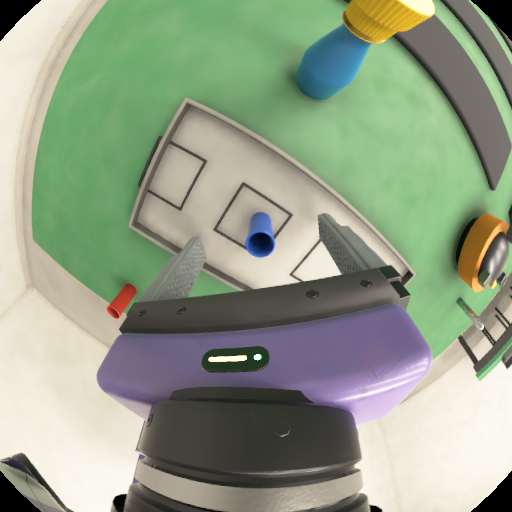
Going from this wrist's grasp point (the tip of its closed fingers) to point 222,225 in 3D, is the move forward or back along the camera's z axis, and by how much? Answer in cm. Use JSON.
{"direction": "forward", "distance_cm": 2.2}

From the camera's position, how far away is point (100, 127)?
0.507 ft

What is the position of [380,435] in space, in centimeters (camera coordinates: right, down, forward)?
(262.4, 378.3, 243.0)

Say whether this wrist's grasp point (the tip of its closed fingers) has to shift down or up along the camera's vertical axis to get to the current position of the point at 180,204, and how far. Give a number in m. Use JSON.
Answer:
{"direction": "up", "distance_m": 0.036}

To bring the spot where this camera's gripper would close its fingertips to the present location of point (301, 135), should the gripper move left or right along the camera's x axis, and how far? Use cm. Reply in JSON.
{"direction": "right", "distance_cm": 4.1}

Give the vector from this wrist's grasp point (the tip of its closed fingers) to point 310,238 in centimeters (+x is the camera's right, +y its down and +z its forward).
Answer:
(5.5, -0.1, 2.6)

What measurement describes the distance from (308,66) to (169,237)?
0.215 metres

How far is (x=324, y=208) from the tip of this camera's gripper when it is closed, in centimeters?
7.4

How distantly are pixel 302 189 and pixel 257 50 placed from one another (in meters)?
0.157

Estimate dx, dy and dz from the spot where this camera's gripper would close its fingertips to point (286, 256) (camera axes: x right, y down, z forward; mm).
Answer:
(31, 19, 37)

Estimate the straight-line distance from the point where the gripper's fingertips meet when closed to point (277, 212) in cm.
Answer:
3.4

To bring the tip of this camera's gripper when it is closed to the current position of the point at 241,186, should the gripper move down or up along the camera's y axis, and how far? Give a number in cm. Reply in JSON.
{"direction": "up", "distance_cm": 4.8}

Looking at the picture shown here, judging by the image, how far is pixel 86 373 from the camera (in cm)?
126.6

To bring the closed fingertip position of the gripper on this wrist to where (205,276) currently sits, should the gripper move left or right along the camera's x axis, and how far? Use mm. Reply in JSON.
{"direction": "left", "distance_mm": 67}

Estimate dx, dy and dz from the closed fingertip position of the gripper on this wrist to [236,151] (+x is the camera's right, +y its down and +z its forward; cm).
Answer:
(-2.2, -8.0, -1.4)

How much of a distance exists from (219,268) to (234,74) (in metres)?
0.213

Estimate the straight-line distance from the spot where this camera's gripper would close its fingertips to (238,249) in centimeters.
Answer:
4.3

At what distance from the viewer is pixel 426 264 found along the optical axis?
0.231 m

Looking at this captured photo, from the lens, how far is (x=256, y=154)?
0.563 feet

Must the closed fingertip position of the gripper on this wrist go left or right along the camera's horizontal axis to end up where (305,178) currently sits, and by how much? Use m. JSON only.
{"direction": "right", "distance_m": 0.045}
